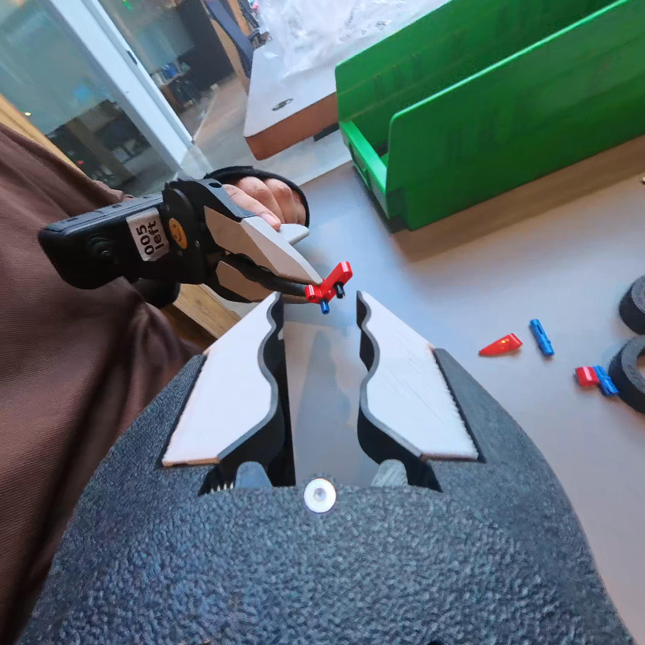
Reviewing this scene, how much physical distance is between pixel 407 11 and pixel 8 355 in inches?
24.63

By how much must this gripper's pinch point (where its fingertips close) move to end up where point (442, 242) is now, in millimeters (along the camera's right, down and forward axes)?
(106, -56, 84)

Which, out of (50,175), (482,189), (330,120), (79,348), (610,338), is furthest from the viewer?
(330,120)

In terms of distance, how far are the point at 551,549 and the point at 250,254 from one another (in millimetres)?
178

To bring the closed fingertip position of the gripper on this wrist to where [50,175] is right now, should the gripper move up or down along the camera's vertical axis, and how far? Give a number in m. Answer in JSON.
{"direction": "up", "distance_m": 0.130}

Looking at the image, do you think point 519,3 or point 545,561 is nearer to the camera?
point 545,561

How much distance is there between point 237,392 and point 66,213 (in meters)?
0.331

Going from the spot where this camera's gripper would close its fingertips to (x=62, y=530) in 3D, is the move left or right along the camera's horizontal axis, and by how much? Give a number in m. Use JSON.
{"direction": "left", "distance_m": 0.153}

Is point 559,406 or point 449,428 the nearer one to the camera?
point 449,428

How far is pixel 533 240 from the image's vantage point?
0.670 feet

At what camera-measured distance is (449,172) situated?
0.703ft

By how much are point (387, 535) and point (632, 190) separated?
292 mm

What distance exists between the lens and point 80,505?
54mm

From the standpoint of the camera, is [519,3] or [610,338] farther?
[519,3]

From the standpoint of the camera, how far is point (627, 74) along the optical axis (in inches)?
7.08

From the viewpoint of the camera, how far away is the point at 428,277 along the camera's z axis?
222mm

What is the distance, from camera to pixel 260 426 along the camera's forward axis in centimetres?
6.8

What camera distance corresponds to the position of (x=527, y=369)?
0.158 metres

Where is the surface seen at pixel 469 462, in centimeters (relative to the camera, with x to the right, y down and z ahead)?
(3.4, 3.2, 6.2)

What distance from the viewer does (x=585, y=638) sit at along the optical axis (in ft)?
0.121

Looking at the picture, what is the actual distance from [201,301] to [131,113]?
4.014 metres

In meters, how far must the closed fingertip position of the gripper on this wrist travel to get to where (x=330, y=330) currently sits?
0.080

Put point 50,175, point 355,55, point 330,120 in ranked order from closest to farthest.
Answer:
1. point 50,175
2. point 355,55
3. point 330,120

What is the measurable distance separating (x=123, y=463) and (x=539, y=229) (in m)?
0.276

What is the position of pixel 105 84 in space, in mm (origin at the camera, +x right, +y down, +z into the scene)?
(-2450, -2694, 3063)

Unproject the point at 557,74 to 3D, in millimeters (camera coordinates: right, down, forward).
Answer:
(149, -158, 172)

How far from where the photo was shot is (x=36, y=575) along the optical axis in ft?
0.491
